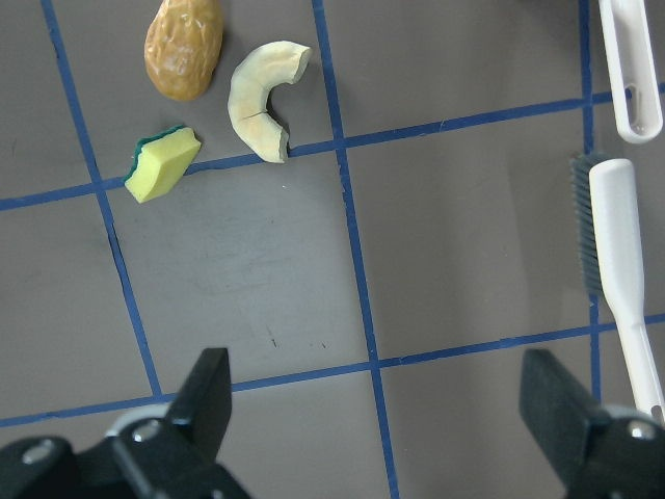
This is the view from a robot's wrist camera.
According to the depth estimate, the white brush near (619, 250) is 16.8 inches from the camera.
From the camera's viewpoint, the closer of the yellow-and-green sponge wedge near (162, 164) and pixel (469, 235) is the yellow-and-green sponge wedge near (162, 164).
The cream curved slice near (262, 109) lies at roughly 16.9 inches from the camera.
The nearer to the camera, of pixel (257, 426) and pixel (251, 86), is pixel (251, 86).
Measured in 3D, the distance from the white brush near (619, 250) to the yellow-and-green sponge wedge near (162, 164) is 16.1 inches.
